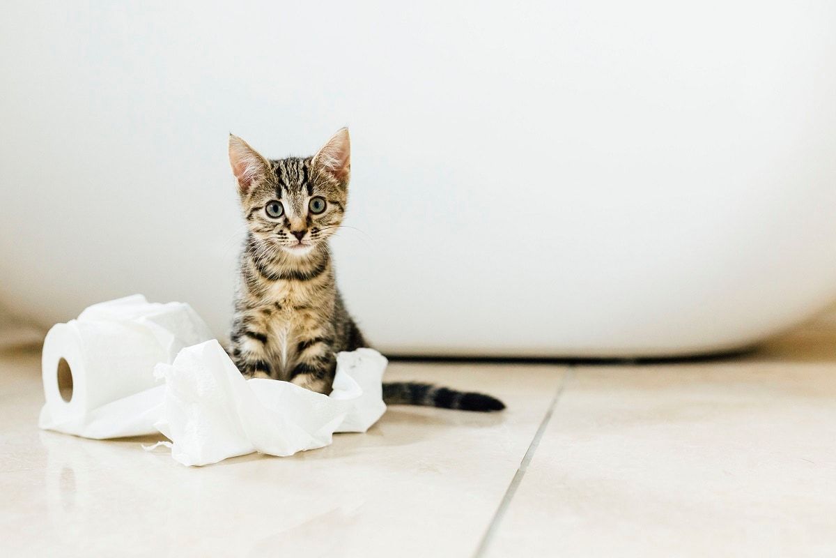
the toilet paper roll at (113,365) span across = 106 mm
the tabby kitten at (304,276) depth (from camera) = 923 mm
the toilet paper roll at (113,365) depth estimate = 932 mm
